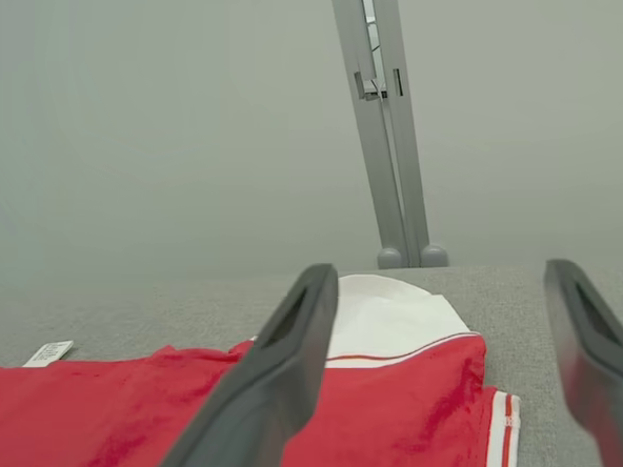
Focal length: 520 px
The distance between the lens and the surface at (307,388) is 88 millimeters.
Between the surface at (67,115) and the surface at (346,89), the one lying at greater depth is the surface at (67,115).
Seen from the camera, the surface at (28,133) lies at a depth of 904 millimeters.
